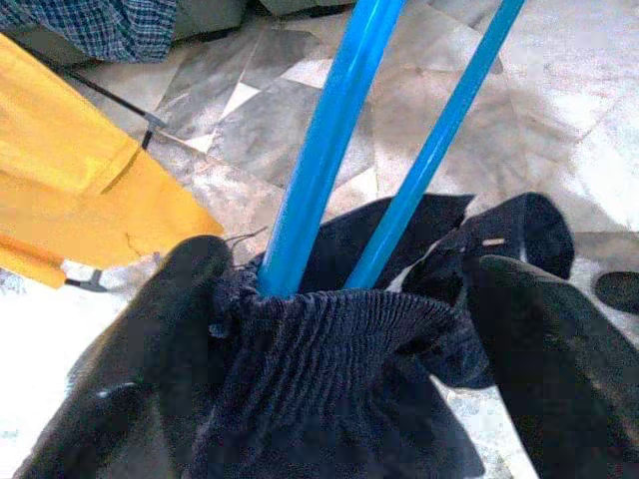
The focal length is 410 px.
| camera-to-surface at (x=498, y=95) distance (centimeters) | 90 |
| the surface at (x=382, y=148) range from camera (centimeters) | 95 |
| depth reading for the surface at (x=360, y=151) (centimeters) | 97 |
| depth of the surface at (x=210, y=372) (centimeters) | 8 |
